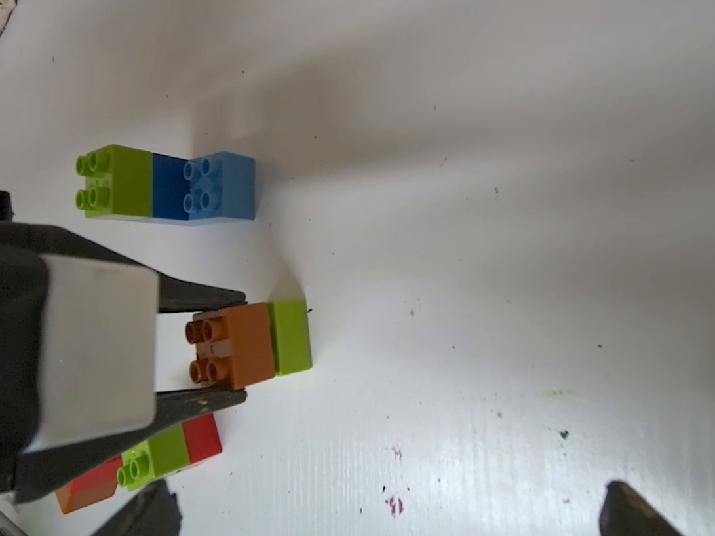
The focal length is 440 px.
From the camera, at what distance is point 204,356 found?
0.197 meters

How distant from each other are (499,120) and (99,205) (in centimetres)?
19.2

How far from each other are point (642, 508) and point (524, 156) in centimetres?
10.2

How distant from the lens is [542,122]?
14.3cm

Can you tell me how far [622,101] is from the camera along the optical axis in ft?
0.423

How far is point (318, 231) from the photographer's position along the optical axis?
0.670ft

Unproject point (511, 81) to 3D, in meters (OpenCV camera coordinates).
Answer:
(0.054, -0.061, 0.150)

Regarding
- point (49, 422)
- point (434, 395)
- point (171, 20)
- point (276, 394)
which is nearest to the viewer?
point (49, 422)

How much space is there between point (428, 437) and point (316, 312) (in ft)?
0.235

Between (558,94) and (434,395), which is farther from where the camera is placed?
(434,395)

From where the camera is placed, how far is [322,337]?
0.203 meters

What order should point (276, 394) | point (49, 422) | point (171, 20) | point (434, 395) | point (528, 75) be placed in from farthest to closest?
point (171, 20) → point (276, 394) → point (434, 395) → point (528, 75) → point (49, 422)

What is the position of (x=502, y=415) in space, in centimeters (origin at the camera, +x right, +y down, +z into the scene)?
(5.1, 4.8, 15.1)

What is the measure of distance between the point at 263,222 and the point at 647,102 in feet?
0.558

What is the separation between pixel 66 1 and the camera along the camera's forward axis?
0.380m

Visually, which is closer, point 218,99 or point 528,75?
point 528,75

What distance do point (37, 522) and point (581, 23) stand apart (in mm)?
550

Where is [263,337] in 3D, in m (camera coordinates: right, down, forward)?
(-0.040, 0.028, 0.195)

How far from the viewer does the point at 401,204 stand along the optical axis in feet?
0.580

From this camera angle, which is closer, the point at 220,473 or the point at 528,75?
the point at 528,75

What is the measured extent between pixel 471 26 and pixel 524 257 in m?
0.082

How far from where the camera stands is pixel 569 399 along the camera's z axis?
0.138 metres

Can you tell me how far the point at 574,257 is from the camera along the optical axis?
13.7 cm
